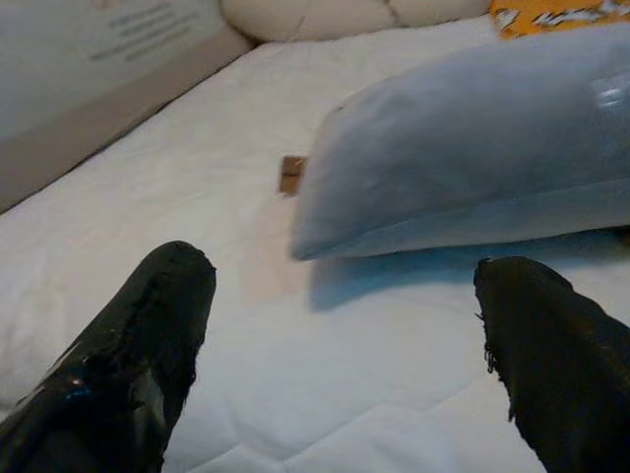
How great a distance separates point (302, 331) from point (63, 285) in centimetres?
28.0

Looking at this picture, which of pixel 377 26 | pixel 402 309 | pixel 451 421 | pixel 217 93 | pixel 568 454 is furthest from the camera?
pixel 377 26

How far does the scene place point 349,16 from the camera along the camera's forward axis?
3.512 ft

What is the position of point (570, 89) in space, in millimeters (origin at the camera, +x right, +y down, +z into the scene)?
(172, -97, 268)

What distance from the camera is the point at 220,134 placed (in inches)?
27.18

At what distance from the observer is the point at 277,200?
0.491m

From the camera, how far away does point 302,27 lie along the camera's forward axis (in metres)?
1.106

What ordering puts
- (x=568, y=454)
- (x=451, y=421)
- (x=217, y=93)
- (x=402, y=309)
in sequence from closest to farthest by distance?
1. (x=568, y=454)
2. (x=451, y=421)
3. (x=402, y=309)
4. (x=217, y=93)

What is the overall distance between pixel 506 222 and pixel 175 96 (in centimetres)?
80.0

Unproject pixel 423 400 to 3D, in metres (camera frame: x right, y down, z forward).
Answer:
(0.075, 0.115, 0.275)

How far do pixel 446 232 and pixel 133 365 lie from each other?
10.81 inches

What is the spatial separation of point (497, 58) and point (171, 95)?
750 mm

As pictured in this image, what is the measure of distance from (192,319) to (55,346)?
369 mm

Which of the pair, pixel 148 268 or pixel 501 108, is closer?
pixel 148 268

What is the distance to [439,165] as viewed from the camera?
0.282 meters

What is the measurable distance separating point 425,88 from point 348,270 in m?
0.169

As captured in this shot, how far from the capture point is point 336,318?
334 millimetres

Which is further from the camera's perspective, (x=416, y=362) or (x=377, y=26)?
(x=377, y=26)

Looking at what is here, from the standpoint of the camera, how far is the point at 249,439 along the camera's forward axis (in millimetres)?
288

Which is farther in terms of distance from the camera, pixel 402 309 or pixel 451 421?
pixel 402 309

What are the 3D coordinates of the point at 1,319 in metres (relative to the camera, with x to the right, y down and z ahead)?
(-0.318, 0.088, 0.403)

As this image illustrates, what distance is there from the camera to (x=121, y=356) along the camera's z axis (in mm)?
61

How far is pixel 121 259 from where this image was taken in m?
0.448
